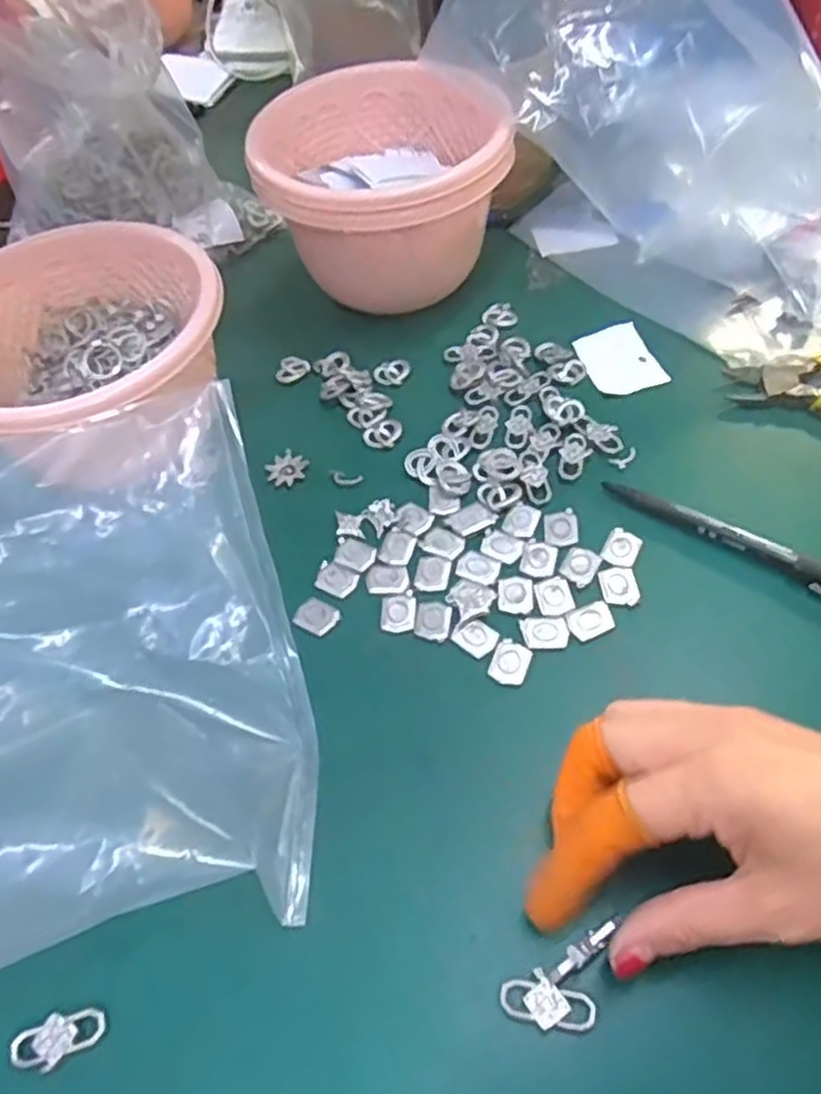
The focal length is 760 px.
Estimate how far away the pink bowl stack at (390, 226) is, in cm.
46.8
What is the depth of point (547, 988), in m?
0.25
